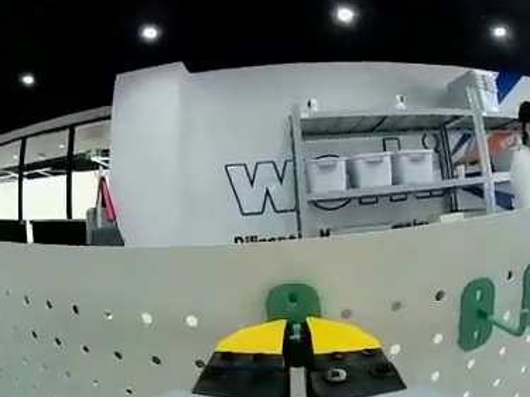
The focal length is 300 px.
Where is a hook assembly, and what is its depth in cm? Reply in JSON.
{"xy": [293, 303], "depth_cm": 13.0}
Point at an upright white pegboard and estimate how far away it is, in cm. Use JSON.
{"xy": [85, 315], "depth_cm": 13.1}
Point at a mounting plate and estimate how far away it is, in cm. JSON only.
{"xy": [113, 324], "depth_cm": 13.1}
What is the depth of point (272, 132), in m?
2.629
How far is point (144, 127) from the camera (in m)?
2.350
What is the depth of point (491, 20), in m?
2.363
